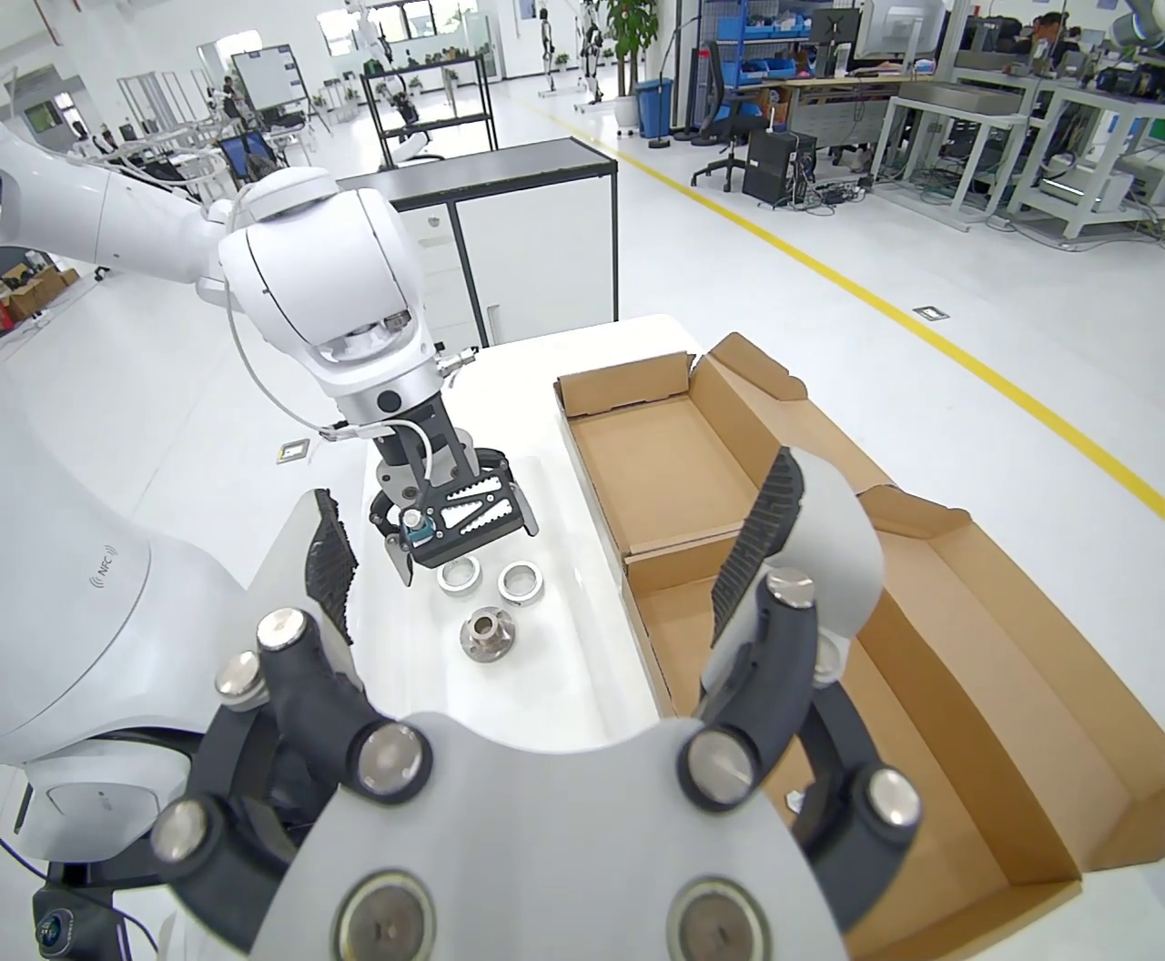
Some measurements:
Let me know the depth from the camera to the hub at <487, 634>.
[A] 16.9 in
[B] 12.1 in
[A]
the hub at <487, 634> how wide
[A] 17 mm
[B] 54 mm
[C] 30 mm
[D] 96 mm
[B]
